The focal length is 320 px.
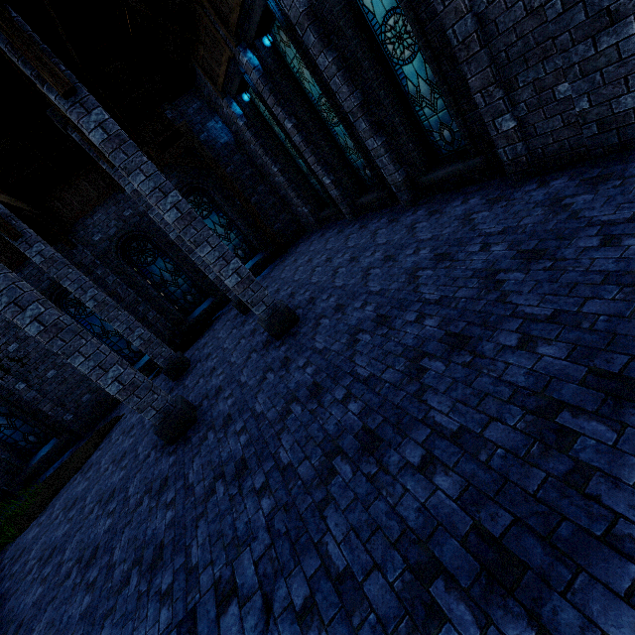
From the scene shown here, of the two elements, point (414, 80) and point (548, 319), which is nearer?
point (548, 319)

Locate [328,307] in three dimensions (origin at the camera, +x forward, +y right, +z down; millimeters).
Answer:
(6723, 242, -221)

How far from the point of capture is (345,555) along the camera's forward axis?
8.69 ft

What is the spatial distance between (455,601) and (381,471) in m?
1.10

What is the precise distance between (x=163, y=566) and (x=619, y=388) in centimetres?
517

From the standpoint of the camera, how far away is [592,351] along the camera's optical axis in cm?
259

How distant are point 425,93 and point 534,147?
96.3 inches

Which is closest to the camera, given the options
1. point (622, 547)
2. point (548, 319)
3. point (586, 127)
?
point (622, 547)

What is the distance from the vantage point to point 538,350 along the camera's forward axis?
2.91m

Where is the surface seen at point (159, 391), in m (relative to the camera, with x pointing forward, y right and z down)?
(6.56, -3.27, 1.53)

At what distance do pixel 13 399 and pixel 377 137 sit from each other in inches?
595

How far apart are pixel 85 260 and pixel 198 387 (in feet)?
25.2

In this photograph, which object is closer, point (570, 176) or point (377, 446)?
point (377, 446)

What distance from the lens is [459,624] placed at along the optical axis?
1.91 metres

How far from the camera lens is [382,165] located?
7.82 metres

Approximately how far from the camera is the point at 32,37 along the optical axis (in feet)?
16.0

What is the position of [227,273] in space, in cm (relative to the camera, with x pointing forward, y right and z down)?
(651, -184, -90)

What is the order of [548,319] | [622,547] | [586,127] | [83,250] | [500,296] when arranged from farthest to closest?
1. [83,250]
2. [586,127]
3. [500,296]
4. [548,319]
5. [622,547]

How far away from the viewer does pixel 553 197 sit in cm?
451

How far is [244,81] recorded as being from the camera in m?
10.1

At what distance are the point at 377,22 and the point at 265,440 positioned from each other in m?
7.59

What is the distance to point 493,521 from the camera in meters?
2.18
